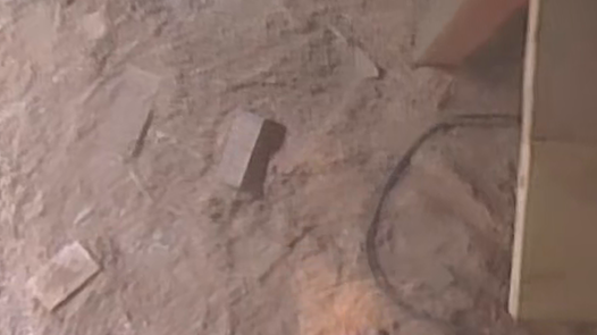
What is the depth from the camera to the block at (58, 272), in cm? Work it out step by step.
Edge pixels: (35, 299), (90, 252)
Actual size parallel to the image plane ≈ 10.8 cm
Size in pixels = √((90 − 35)² + (299 − 252)²) = 72 px
Focal length ≈ 840 px
Depth = focal length × actual size / size in pixels = 840 × 10.8 / 72 = 126.0 cm
